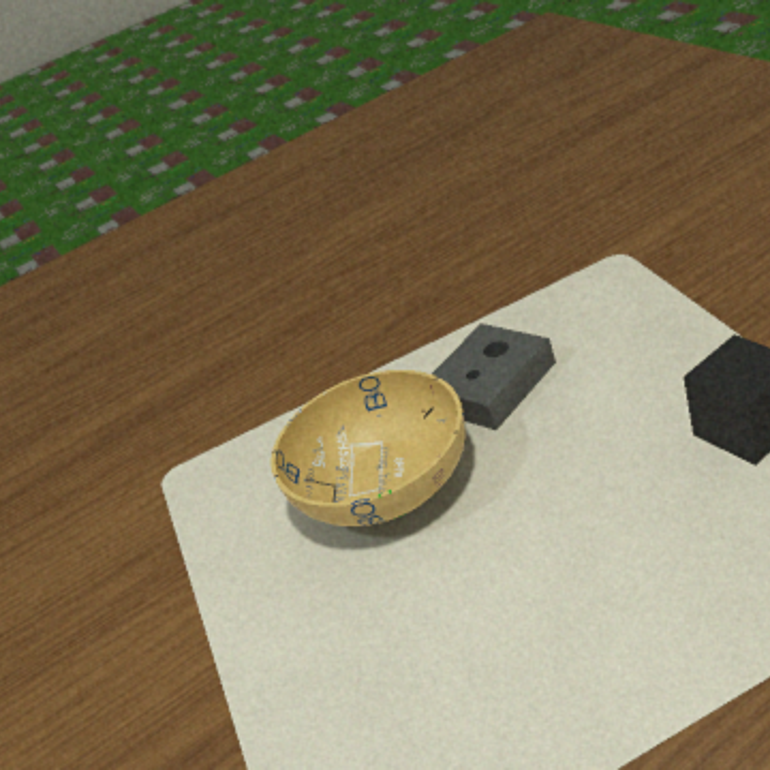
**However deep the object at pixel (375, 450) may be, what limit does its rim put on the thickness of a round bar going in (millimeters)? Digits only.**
102

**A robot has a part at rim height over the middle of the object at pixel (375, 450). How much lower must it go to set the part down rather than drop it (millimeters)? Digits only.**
34

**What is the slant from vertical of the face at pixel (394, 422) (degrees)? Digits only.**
51

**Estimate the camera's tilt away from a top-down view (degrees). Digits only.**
55

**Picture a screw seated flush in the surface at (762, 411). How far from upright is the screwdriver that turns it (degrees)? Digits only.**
89

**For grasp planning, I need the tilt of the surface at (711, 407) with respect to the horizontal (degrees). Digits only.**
90

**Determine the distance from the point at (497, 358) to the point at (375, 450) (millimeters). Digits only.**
90

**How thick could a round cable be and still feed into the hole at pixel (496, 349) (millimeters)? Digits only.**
16

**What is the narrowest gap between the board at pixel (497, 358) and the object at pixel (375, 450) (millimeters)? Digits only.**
9

